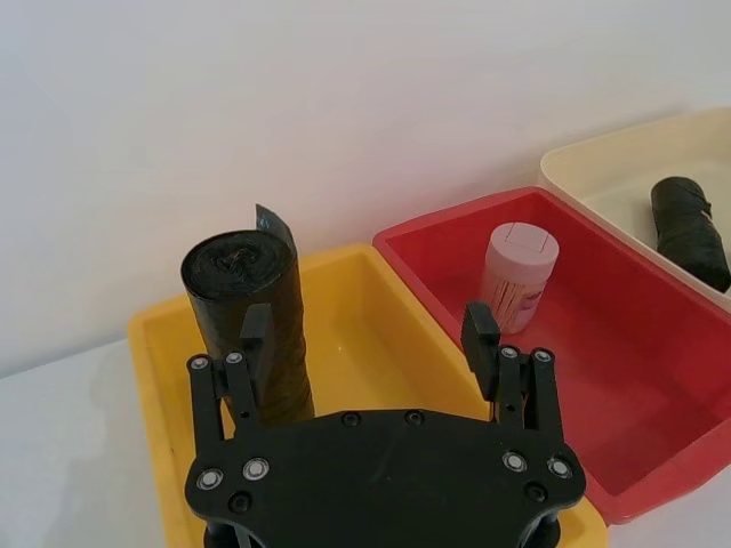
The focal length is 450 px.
(1) Camera-wise, point (x=131, y=380) or the bag seen at (x=233, y=299), which is closer?
Solution: bag seen at (x=233, y=299)
(2) Is it point (x=291, y=241) or point (x=501, y=126) that's farther from the camera?
Solution: point (x=501, y=126)
(3) is point (x=419, y=58) more distant from the lens than point (x=130, y=464)
Reply YES or NO.
Solution: YES
(4) Estimate how far from the lens point (x=684, y=71) is. In mm, please.
Solution: 526
(5) What's the distance to point (x=197, y=176) from the camera position (mm)?
Solution: 321
(6) If you stretched a string from point (x=501, y=126) straight to the bag seen at (x=233, y=299), how long would it be (mm)?
Solution: 355
(7) So how far is point (x=131, y=380) from point (x=684, y=71) (mm)?
Solution: 671
